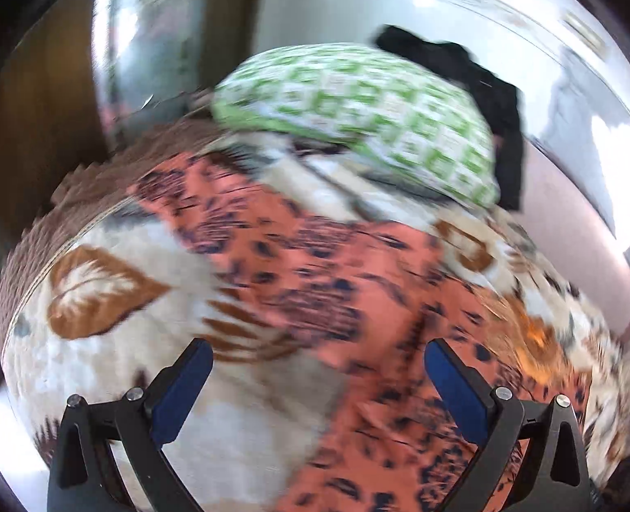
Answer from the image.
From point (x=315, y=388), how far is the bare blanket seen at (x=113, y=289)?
They're about 22.6 cm apart.
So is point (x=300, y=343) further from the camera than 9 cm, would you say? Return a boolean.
True
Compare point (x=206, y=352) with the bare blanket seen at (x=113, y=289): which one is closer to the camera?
Going with point (x=206, y=352).
